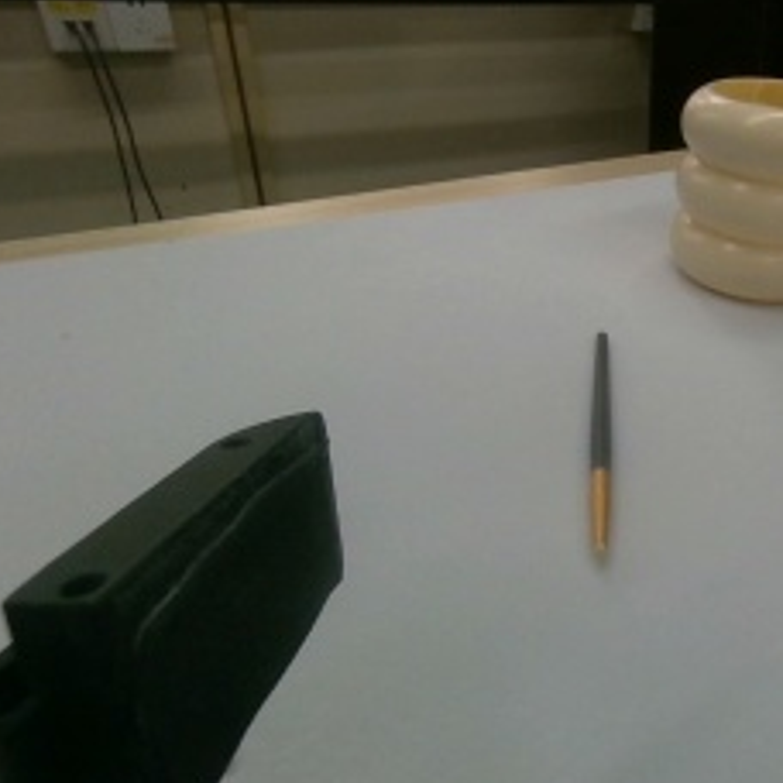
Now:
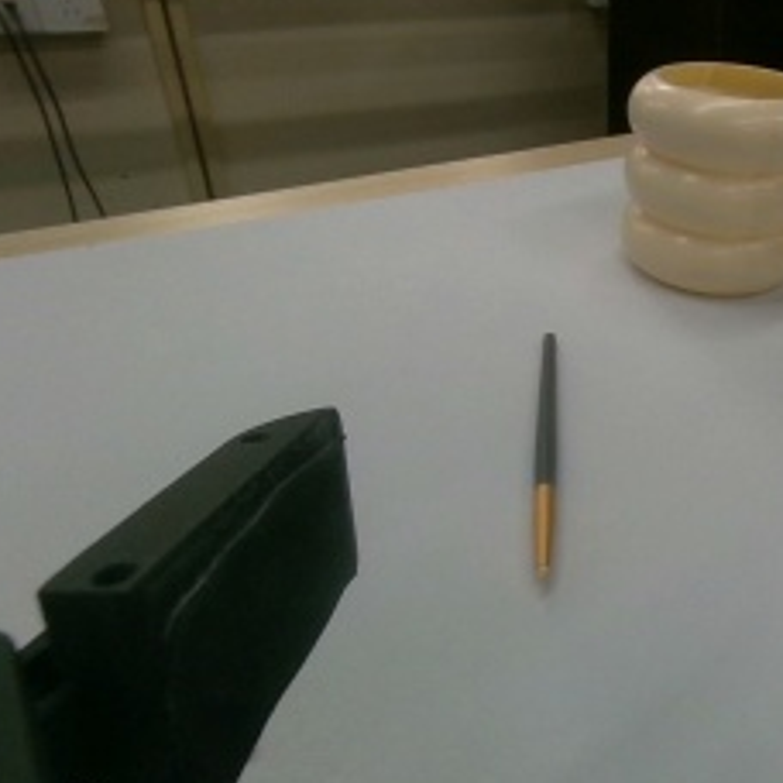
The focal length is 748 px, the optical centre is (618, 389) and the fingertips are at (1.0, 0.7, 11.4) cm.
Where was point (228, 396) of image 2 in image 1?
[276, 388]
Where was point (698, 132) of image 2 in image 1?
[751, 142]
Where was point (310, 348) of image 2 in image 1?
[364, 341]
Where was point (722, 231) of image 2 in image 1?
[771, 239]
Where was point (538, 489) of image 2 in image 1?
[594, 475]
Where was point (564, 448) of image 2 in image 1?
[618, 441]
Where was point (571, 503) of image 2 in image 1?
[624, 493]
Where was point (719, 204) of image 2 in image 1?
[768, 212]
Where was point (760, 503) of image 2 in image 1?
out of view
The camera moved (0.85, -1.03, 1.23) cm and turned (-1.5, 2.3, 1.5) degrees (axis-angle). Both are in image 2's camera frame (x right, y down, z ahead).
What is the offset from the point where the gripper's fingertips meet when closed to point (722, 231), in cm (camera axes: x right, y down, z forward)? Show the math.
Same point in image 1: (771, 239)
Lens distortion: small, but there's too little parallax to triangulate reliably
Depth ≈ 36.4 cm
Right of the camera = (x - centre x) × depth / focal length = (722 - 618) × 36.4 / 748 = 5.1 cm
Down from the camera = (y - centre y) × depth / focal length = (231 - 389) × 36.4 / 748 = -7.7 cm
Offset = (right, down, depth) - fingertips = (5.1, -7.7, 36.4) - (1.0, 0.7, 11.4) = (4.1, -8.4, 25.0) cm
If I closed now, would that point be between the fingertips? no
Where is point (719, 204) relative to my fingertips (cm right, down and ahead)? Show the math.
Same point in image 1: (768, 212)
Lens distortion: small
Corrected for the turn = (768, 212) rotated by (1.5, -2.3, -1.5) degrees = (733, 189)
Shift in y = 189 - 204 = -15 px
Pixels from centre = 189 - 389 = -200 px
Depth = (focal length × move down - pixels from centre × move ahead) / shift = (748 × (-1.03) - (-200) × 1.23) / (-15) = (-770.44 - (-246)) / (-15) = -524.44 / (-15) = 35.0 cm
Right of the camera = (x - centre x) × depth / focal length = (719 - 618) × 35.0 / 748 = 4.7 cm
Down from the camera = (y - centre y) × depth / focal length = (204 - 389) × 35.0 / 748 = -8.7 cm
Offset = (right, down, depth) - fingertips = (4.7, -8.7, 35.0) - (1.0, 0.7, 11.4) = (3.7, -9.4, 23.6) cm
If I closed now, would that point be between the fingertips? no
